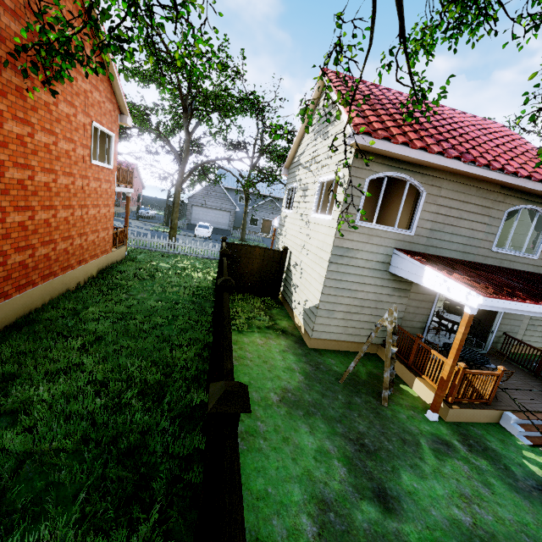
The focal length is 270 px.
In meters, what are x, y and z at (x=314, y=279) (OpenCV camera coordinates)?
(1.46, 0.27, 9.05)

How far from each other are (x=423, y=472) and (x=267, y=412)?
2986 mm

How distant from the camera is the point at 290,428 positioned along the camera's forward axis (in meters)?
5.29

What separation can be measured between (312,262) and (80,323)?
284 inches

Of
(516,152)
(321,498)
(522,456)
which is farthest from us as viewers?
(516,152)

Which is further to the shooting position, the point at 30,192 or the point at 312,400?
the point at 30,192

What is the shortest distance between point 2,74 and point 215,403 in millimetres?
7941

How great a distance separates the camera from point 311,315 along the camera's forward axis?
888 cm

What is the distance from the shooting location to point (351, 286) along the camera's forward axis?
8438mm

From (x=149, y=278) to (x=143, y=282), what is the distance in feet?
2.64

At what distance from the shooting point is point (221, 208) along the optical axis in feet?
115

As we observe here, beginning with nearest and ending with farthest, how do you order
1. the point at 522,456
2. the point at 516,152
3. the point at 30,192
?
1. the point at 522,456
2. the point at 30,192
3. the point at 516,152

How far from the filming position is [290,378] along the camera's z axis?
272 inches

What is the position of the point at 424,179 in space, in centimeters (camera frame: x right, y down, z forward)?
(453, -268, 799)

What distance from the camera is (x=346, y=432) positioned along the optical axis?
548 centimetres

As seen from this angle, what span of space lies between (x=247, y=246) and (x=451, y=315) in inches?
368

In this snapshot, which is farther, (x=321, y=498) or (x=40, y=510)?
(x=321, y=498)

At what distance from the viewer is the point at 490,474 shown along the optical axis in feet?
16.8

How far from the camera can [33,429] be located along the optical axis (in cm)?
411

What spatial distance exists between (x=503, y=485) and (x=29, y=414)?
8.42 m

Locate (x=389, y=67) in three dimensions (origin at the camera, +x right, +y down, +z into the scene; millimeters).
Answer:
(3067, -5287, 7035)

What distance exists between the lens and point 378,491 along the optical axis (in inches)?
172

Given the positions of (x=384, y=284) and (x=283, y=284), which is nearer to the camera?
(x=384, y=284)
